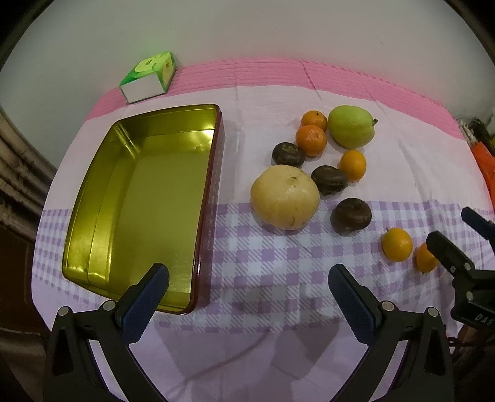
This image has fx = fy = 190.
**Question:** Do you think the pale yellow fruit located at column 284, row 194 is too wide for the gripper fingers if they open to 0.1 meters?
**Answer:** No

**Question:** In the wrist camera image, which vertical direction is the big green fruit located at column 351, row 129 from the pale yellow fruit located at column 284, row 194? Reply with down or up.
**Answer:** Up

**Question:** In which direction, left or right, would the big green fruit located at column 351, row 129 need to slide to be horizontally centred in this wrist-camera image?
**Answer:** Left

